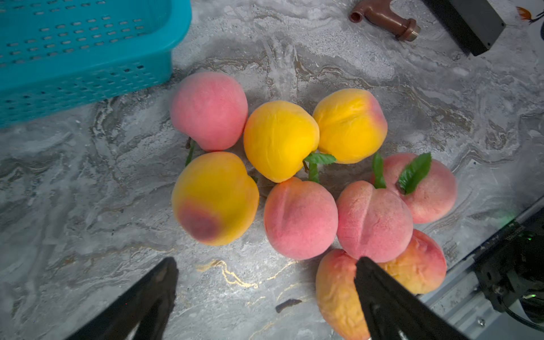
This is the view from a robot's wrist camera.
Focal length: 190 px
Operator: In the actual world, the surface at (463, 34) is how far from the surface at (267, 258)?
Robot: about 448 mm
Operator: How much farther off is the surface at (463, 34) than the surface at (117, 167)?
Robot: about 103 mm
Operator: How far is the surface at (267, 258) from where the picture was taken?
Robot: about 228 mm
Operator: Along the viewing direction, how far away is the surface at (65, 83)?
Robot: about 146 mm
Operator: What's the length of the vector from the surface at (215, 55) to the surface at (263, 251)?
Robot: about 233 mm
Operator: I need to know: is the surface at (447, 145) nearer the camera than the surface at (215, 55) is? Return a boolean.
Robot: false
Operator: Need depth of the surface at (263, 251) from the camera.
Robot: about 228 mm
